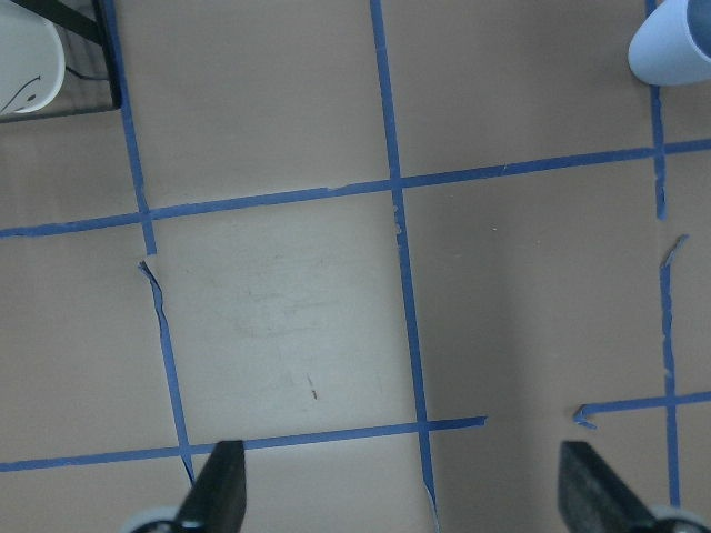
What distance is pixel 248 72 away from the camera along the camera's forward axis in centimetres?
47.1

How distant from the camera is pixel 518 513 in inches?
20.50

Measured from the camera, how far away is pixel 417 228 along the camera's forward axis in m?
0.486

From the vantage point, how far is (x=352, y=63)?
467 mm

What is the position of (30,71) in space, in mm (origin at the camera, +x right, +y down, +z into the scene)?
(-235, -139, 365)

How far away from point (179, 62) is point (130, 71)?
47 mm

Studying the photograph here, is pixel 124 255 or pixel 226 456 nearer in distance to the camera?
pixel 226 456

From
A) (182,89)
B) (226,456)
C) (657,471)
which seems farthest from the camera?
(657,471)

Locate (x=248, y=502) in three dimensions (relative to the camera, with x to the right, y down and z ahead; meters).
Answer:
(-0.116, 0.245, 0.530)

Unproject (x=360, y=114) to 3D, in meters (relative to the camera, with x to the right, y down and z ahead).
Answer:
(0.000, -0.139, 0.473)

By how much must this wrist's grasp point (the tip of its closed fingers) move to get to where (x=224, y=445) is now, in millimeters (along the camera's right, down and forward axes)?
(-49, -9, -21)

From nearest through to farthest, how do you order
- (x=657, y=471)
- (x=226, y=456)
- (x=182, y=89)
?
(x=226, y=456), (x=182, y=89), (x=657, y=471)

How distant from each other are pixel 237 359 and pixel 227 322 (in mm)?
38

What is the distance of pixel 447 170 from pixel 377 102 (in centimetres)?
9.0

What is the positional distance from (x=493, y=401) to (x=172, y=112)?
0.413 m

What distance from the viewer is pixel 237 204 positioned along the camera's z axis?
0.488 m

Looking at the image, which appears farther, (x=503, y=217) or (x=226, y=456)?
(x=503, y=217)

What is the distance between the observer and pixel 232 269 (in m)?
0.497

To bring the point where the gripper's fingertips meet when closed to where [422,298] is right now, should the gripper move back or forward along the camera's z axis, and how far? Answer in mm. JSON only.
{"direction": "forward", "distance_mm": 334}

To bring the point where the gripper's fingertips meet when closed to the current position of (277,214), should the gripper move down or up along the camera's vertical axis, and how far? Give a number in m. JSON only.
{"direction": "up", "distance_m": 0.107}

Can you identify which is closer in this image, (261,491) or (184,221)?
(184,221)

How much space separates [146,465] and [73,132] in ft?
1.108

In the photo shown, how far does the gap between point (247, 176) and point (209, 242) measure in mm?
74

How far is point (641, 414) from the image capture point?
19.79 inches

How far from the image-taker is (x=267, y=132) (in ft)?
1.568

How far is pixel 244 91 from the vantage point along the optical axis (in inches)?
18.65

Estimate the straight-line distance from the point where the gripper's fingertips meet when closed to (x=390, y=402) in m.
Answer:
0.358
